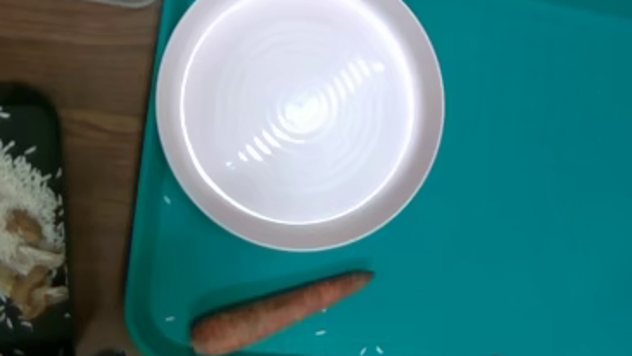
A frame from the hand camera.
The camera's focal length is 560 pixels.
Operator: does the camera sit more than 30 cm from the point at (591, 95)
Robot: Yes.
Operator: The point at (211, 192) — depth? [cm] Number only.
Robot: 36.0
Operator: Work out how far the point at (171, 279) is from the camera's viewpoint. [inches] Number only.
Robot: 14.4
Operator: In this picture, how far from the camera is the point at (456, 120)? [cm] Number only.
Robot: 40.2
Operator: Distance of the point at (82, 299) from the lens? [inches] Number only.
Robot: 14.0
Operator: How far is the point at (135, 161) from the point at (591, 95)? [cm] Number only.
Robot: 33.4
